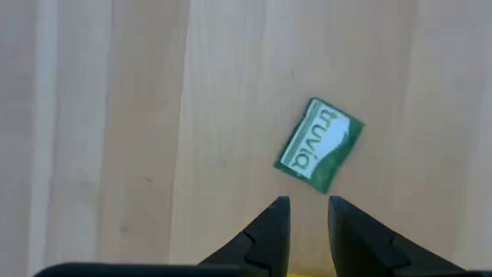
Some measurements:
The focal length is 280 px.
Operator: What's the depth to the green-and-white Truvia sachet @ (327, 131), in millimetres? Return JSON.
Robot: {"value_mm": 176}
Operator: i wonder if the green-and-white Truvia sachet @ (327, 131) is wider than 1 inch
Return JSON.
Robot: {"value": true}
